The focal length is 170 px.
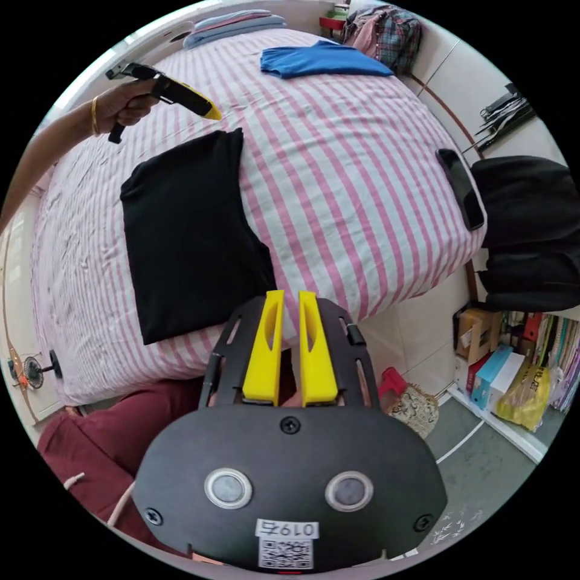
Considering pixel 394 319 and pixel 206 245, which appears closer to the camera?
pixel 206 245

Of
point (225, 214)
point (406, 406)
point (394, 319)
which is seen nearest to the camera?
point (225, 214)

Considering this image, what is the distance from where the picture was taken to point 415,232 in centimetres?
22.6

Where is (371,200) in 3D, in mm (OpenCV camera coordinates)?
(121, -144, 222)

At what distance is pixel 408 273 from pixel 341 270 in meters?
0.123

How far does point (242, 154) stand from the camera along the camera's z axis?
22.6cm

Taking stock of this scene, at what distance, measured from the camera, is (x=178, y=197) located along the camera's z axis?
0.698ft

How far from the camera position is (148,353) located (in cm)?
24.9

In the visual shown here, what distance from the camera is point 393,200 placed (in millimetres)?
221

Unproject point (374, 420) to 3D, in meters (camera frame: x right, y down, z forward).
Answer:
(0.028, 0.043, 0.044)

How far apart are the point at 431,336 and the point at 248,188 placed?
1285 millimetres

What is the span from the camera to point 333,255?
23.3 cm

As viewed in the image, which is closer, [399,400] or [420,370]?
[399,400]

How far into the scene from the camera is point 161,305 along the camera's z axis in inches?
8.67

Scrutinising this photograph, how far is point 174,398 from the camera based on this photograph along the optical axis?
265mm

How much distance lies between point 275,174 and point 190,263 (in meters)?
0.187

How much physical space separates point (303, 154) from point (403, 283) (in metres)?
0.267

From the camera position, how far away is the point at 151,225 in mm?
217

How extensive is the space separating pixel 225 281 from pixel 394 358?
3.568ft

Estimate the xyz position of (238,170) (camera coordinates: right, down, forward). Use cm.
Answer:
(-8.7, -19.8, 22.3)

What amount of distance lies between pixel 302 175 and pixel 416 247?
0.215 metres

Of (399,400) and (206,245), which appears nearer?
(206,245)

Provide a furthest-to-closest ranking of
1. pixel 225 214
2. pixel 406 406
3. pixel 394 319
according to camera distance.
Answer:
pixel 394 319
pixel 406 406
pixel 225 214
